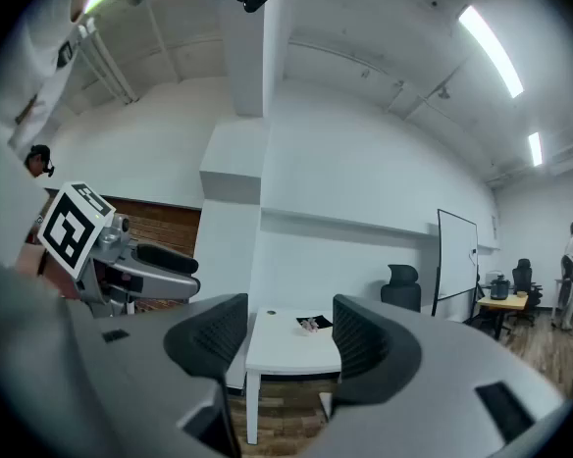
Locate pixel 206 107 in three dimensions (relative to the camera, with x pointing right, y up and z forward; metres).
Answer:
(-0.806, 1.194, 1.108)

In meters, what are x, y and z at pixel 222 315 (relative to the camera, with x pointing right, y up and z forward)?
(-0.031, -0.042, 0.064)

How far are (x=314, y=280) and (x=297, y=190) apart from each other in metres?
0.72

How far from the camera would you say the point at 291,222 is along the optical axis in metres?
1.19

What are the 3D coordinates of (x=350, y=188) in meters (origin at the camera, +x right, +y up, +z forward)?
(0.521, 0.326, 1.113)

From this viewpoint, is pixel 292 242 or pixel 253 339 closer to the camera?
pixel 253 339

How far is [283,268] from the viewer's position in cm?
113.2

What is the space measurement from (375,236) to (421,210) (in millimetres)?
620

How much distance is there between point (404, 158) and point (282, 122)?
1.37 m

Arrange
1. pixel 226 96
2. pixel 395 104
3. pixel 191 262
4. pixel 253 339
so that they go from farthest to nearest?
pixel 395 104, pixel 226 96, pixel 253 339, pixel 191 262

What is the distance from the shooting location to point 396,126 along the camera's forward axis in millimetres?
1343

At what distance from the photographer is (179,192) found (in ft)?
3.25

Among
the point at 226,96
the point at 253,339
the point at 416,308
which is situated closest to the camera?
the point at 253,339

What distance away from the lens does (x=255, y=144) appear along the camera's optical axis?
0.88 m

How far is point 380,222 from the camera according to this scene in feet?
3.62

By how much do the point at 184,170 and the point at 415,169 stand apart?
2301 millimetres

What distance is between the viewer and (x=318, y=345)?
587mm

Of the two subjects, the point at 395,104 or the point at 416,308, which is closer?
the point at 416,308

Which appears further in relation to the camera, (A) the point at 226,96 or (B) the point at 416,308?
(A) the point at 226,96

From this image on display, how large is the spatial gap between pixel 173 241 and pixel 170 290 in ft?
4.04

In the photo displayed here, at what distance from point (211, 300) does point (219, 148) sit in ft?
3.42

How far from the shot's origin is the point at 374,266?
1216mm

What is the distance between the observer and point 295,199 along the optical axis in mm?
1046
